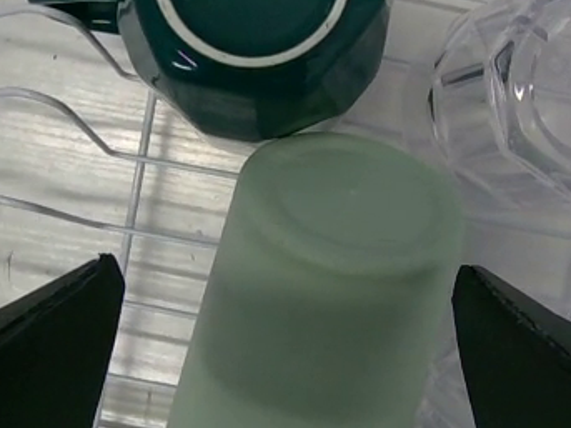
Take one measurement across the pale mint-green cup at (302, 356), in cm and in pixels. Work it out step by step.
Actual size ≈ 6.8 cm
Edges: (197, 325), (422, 392)
Size in pixels = sqrt((422 - 197)^2 + (392 - 325)^2) = 235 px
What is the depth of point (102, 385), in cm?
13.9
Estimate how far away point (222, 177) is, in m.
0.288
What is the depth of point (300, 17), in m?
0.150
